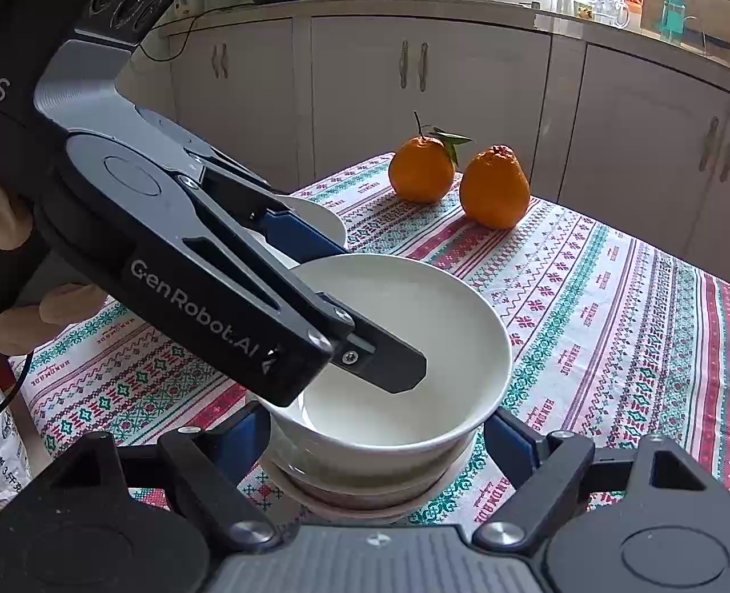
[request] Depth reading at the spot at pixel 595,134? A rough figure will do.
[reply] 89 cm.
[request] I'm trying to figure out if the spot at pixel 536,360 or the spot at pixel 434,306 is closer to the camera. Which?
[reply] The spot at pixel 434,306.
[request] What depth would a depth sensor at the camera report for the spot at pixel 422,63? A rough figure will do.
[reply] 105 cm.
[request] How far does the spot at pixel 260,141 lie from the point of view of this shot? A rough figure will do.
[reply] 155 cm.
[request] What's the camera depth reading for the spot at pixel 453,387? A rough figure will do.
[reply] 17 cm.
